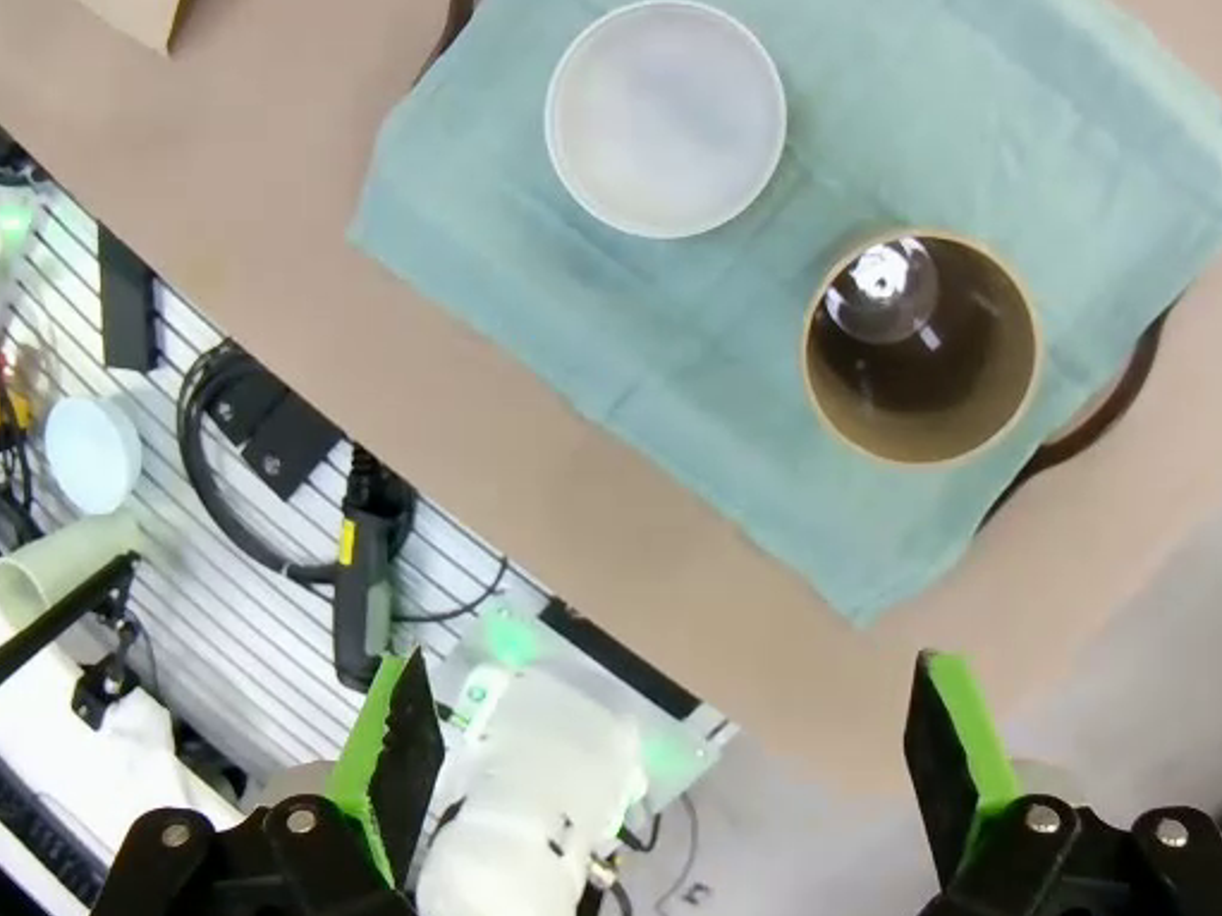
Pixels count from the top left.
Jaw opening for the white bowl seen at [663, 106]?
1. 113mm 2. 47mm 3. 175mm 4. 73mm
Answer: 1.
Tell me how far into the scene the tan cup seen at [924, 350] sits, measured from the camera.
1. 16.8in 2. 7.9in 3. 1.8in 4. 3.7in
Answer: 1.
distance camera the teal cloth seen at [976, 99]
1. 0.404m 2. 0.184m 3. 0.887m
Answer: 1.
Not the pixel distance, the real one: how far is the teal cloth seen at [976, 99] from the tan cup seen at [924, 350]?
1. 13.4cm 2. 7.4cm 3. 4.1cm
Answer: 1.
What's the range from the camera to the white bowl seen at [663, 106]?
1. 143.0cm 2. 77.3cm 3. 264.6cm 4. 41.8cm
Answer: 4.
